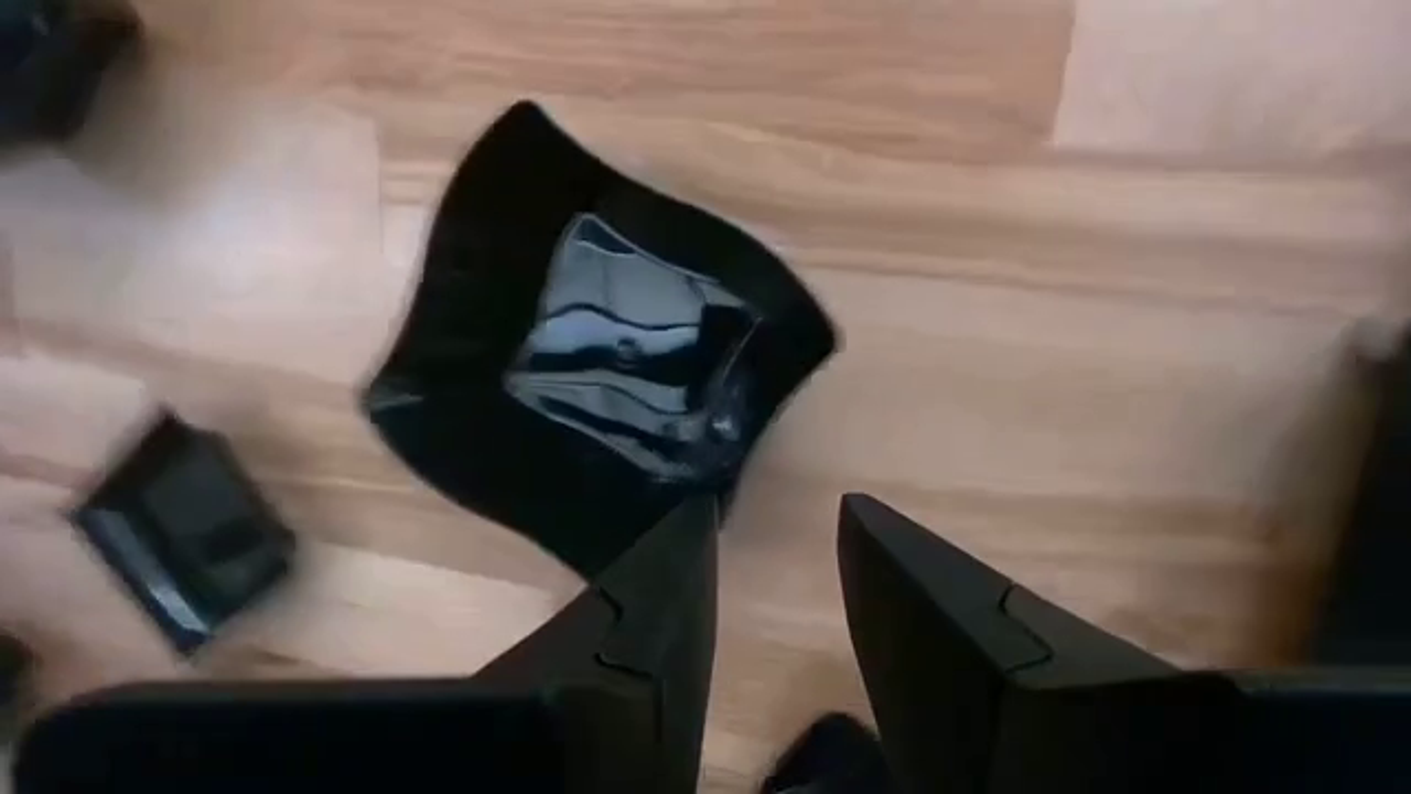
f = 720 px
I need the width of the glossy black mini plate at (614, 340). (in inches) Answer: 3.7 inches.
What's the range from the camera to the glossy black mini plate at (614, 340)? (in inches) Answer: 7.3 inches.
